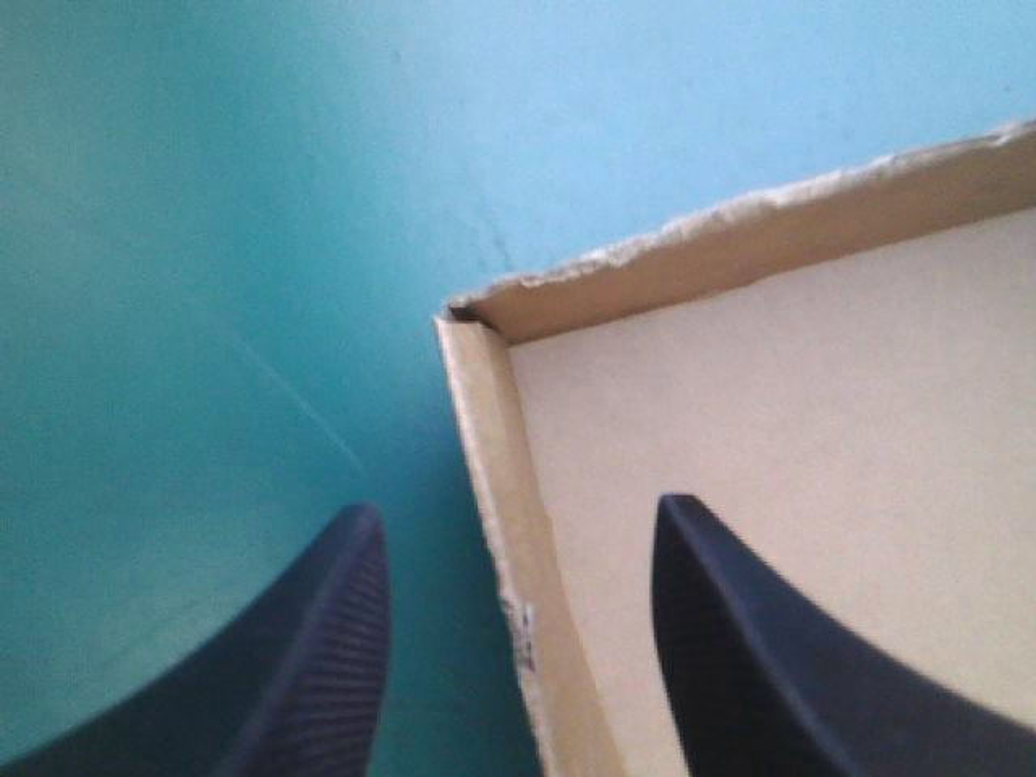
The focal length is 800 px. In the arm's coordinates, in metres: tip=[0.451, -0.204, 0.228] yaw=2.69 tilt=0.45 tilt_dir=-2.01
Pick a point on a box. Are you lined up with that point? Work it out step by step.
Box: pixel (806, 356)
Spot straight below the gripper: (520, 486)
Error right in the picture ~ 0.095 m
Error up in the picture ~ 0.040 m
Picture right, in the arm's axes = (cos(yaw), sin(yaw)) = (cos(2.69), sin(2.69)) = (-0.900, 0.436)
Picture up, in the arm's axes = (-sin(yaw), cos(yaw)) = (-0.436, -0.900)
Move = error right * picture right + error up * picture up = 0.095 * (-0.900, 0.436) + 0.040 * (-0.436, -0.900) = (-0.103, 0.005) m
Goal = tip + move = (0.451, -0.204) + (-0.103, 0.005) = (0.348, -0.199) m
Length of the move = sqrt((-0.103)**2 + 0.005**2) = 0.103 m
Lined up (within 0.02 m)? 0.103 >= 0.02, so no
